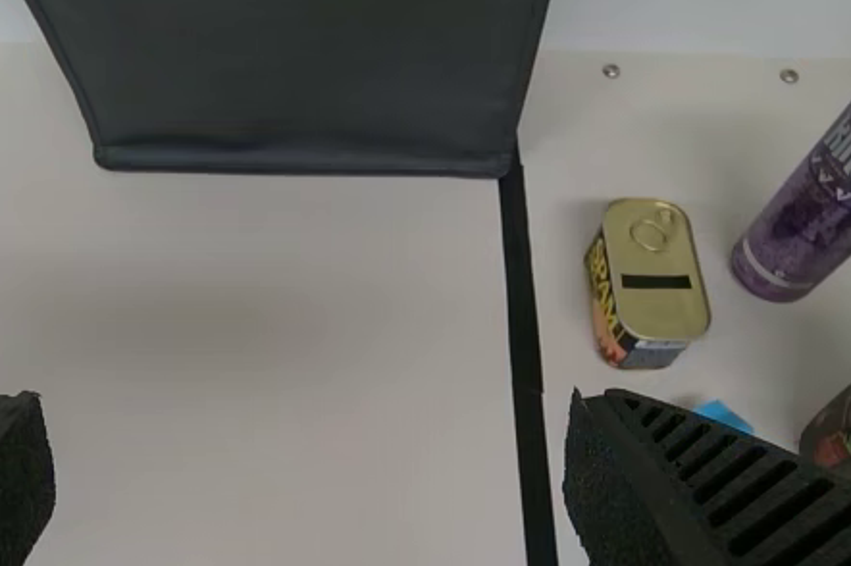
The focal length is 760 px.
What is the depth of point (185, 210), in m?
0.528
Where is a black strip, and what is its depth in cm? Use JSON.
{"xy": [522, 299], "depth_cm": 50.3}
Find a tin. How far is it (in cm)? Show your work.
Pixel: (651, 299)
Endpoints: (636, 199), (658, 369)
Span in the image = sqrt((658 - 636)^2 + (369 - 199)^2) = 171 px
Actual span ≈ 11.0 cm
Distance = focal length * actual span / span in the image = 760 * 11.0 / 171 = 48.9 cm
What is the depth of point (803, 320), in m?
0.503
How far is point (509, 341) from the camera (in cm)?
49.0
